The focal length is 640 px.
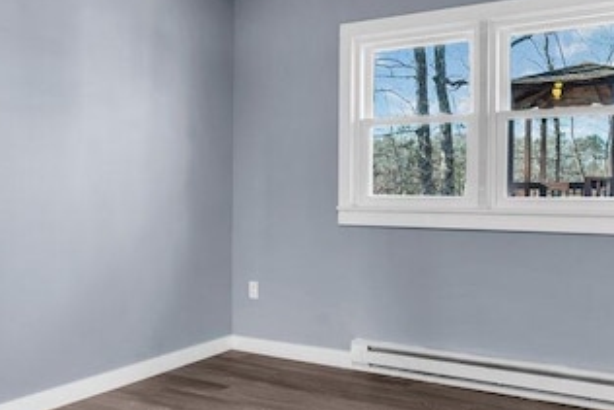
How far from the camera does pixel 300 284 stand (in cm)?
438

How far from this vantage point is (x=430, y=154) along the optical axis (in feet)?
12.9

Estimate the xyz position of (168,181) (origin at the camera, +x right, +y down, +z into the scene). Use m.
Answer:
(-0.88, -0.15, 4.27)

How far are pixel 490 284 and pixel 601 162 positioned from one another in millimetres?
921

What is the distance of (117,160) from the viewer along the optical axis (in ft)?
13.0

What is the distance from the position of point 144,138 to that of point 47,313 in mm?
1181

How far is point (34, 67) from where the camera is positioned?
3.51 m

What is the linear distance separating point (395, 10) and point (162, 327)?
2.50m

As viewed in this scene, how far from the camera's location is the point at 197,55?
14.6ft

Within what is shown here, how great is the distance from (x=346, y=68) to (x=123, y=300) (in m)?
1.99

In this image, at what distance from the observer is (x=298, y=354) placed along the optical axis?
14.4 feet

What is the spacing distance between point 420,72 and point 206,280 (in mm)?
2030

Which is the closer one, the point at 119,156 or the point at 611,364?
the point at 611,364

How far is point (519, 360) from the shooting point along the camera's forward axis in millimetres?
3487

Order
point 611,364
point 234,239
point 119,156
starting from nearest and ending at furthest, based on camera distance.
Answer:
point 611,364, point 119,156, point 234,239

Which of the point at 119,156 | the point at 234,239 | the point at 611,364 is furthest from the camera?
the point at 234,239

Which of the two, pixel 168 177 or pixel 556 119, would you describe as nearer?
pixel 556 119

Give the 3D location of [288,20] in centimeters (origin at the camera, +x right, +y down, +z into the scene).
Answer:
(-11, -127, 443)

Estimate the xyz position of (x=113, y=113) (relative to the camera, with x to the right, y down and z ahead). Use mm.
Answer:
(-1119, -539, 3928)

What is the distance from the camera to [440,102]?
390 cm

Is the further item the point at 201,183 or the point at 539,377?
the point at 201,183

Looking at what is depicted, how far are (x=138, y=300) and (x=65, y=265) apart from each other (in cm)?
57

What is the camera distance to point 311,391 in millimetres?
3727
